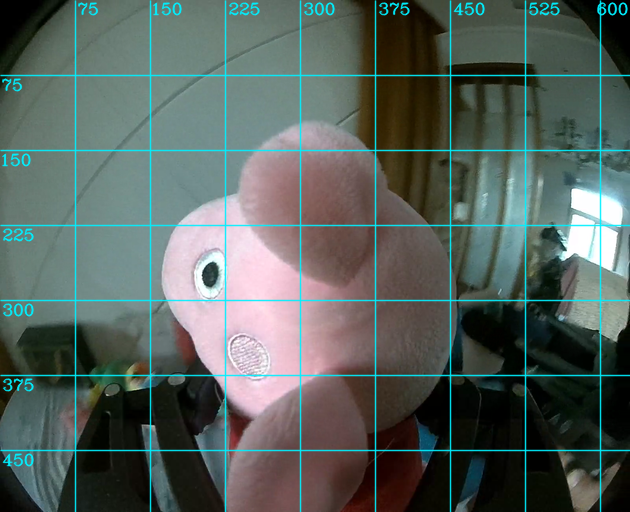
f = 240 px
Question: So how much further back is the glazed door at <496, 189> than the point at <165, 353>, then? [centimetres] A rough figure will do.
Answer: Around 47cm.

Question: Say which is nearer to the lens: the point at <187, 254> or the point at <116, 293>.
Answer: The point at <187, 254>.

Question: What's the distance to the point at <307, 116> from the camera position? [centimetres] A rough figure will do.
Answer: Around 71cm.

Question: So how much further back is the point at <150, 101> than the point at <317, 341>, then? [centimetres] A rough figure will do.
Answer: Around 37cm.

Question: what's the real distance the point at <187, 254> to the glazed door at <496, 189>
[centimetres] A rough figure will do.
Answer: Around 164cm.

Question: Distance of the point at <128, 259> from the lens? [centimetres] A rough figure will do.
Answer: Around 54cm.

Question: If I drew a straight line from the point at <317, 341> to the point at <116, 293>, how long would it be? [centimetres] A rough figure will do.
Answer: Around 76cm.

